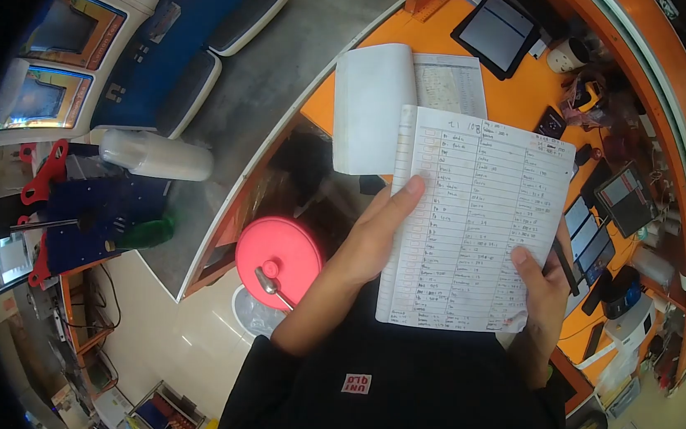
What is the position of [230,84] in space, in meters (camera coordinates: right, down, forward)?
(-0.324, -0.363, 0.602)

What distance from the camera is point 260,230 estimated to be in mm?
841

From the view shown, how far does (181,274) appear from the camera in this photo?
2.266 feet

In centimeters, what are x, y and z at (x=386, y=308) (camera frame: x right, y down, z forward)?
(4.2, 9.3, 23.9)

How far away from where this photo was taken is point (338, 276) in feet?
0.780

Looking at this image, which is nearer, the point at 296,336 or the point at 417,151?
the point at 417,151

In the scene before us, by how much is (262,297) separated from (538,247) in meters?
0.872

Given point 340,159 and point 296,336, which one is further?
point 340,159

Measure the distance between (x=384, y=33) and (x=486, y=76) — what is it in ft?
0.899

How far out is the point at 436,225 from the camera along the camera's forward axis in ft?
0.694

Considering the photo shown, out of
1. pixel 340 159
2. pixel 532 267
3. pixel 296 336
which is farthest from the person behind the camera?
pixel 340 159

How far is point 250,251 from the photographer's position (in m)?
0.855

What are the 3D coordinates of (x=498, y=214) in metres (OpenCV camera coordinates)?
(0.140, -0.001, 0.201)

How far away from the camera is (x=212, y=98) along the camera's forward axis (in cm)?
61.7

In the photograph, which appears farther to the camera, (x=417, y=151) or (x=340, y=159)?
(x=340, y=159)

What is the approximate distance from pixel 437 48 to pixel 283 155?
0.686m

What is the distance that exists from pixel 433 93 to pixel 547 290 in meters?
0.493

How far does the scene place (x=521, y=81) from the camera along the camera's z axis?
0.477m

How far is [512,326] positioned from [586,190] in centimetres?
61.7

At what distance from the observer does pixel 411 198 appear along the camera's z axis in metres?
0.191

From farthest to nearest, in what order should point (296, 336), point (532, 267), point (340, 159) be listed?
1. point (340, 159)
2. point (296, 336)
3. point (532, 267)

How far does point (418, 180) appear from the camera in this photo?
190 mm

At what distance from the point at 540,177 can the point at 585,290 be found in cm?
73.0
